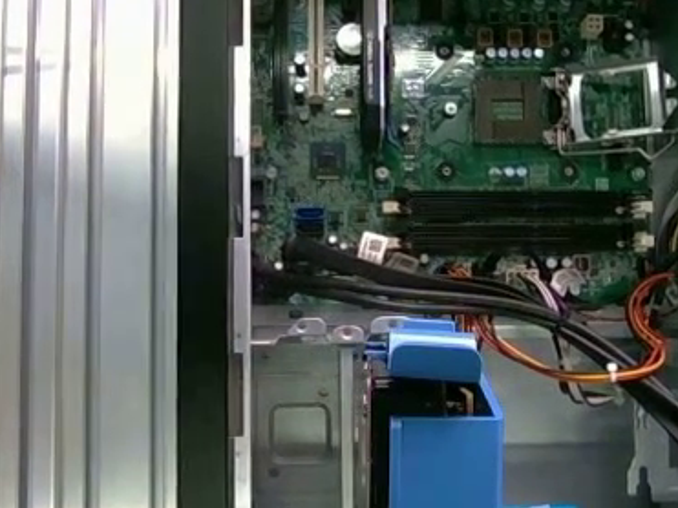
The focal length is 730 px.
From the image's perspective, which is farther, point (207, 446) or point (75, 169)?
point (75, 169)

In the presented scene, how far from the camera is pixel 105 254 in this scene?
451 mm

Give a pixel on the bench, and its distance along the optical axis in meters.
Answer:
[30,209], 0.454 meters

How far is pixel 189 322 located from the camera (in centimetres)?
27.2

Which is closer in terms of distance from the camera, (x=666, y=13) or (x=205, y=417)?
(x=205, y=417)

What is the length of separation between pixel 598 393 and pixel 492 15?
0.237 m

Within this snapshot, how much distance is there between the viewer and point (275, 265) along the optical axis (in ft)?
1.383

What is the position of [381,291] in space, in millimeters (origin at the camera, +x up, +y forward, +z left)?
(-19, 360, -21)

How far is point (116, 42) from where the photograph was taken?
1.526 ft

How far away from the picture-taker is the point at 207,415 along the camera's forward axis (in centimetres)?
26.8

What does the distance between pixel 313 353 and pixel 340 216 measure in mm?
85

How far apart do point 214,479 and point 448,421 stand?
16.9 centimetres

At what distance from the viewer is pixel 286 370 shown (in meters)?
0.440

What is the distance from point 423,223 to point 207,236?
18.2 centimetres

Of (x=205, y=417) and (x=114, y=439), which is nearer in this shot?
(x=205, y=417)

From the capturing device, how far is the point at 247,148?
290mm

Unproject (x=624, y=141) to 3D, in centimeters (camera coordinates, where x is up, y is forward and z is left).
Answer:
(6.8, 43.1, -17.2)

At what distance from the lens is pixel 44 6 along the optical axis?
1.537ft
